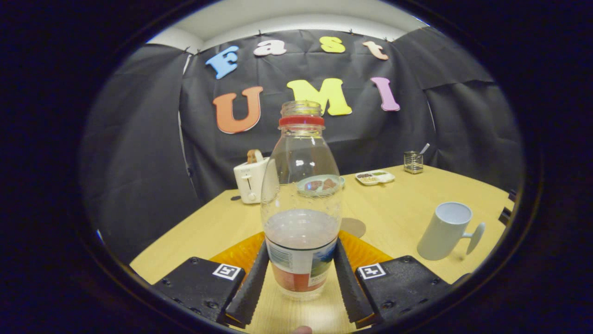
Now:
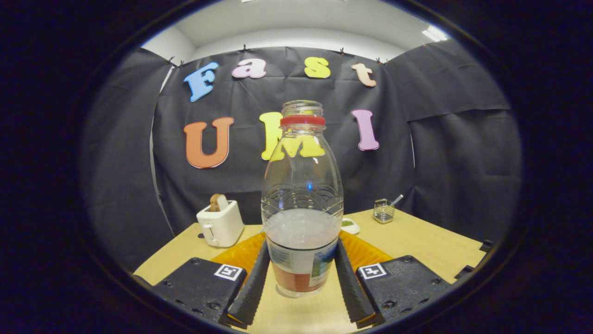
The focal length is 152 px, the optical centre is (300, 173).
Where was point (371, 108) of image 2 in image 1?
[388, 76]
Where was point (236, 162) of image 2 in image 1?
[268, 124]
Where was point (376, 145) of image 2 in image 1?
[397, 107]
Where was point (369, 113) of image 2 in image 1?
[387, 80]
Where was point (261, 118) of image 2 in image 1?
[289, 85]
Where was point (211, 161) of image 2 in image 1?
[243, 125]
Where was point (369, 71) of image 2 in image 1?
[379, 47]
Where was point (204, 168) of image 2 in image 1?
[236, 132]
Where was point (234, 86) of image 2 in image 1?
[258, 62]
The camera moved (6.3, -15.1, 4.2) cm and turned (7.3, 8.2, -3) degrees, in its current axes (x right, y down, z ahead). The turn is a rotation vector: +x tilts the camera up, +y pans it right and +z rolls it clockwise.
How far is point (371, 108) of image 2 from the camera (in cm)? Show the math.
In image 1: (388, 76)
Lens distortion: too large to triangulate
Estimated depth ~ 89.4 cm
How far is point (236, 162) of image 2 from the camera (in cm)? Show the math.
In image 1: (268, 124)
Lens distortion: too large to triangulate
Estimated depth ~ 72.7 cm
